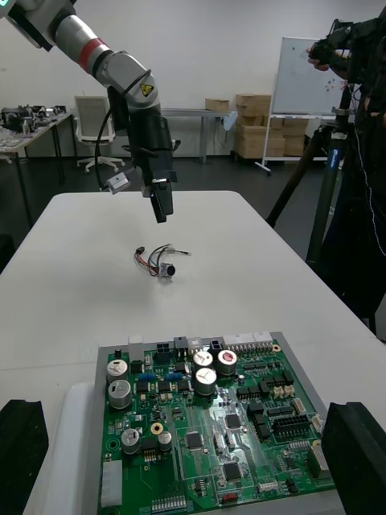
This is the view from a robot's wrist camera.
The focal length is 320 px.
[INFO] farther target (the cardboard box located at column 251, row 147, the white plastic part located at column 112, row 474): cardboard box
